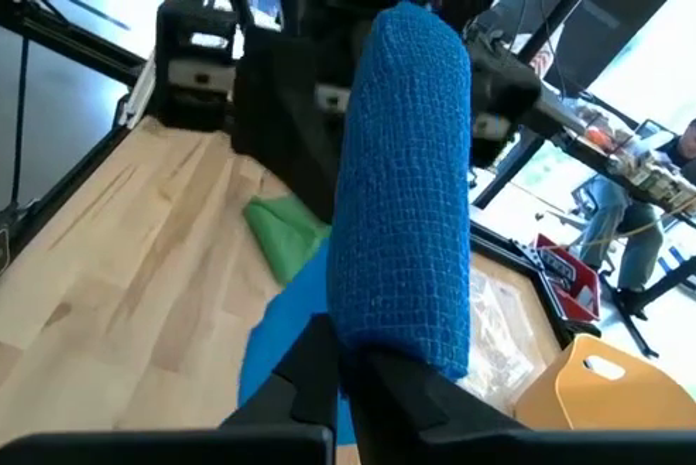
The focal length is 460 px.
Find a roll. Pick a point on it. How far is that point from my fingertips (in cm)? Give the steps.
Where the fingertips would meet: at (345, 334), depth ≈ 10.9 cm
Roll: at (401, 184), depth ≈ 9.8 cm
Ahead = object depth - fingertip depth = 9.8 - 10.9 = -1.1 cm
Right of the fingertips ≈ 1.1 cm
Down from the fingertips ≈ -3.4 cm
Total distance = √(ahead² + right² + down²) = √((-1.1)² + 1.1² + (-3.4)²) = 3.7 cm
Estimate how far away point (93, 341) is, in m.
0.377
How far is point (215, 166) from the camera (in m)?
0.640
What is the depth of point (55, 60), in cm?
201.6
